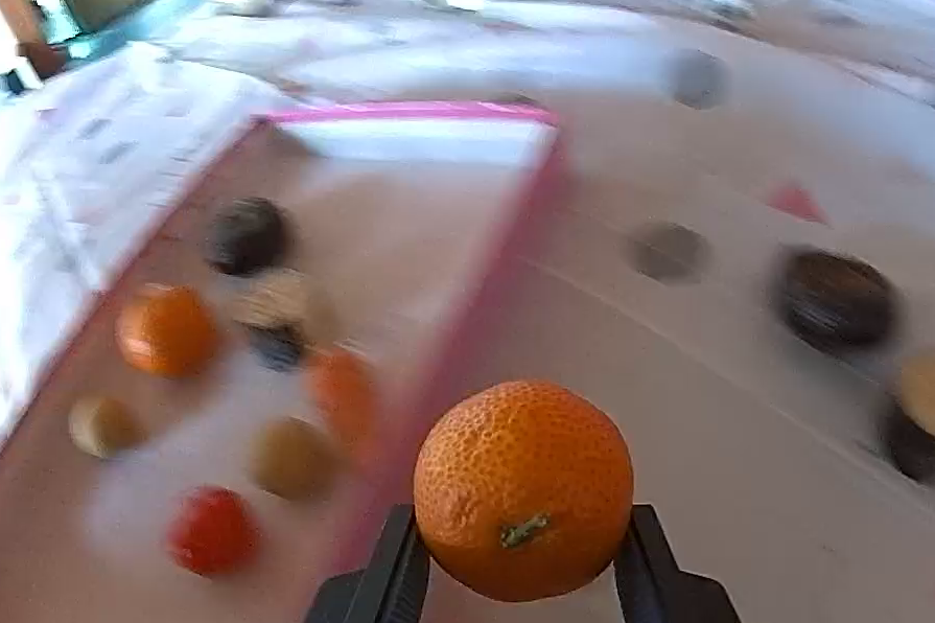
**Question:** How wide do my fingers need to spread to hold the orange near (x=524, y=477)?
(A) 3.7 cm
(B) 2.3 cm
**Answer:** A

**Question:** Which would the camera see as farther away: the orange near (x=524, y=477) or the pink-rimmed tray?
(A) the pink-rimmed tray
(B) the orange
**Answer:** A

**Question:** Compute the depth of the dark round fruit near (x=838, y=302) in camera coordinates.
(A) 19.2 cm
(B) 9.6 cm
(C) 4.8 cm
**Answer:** A

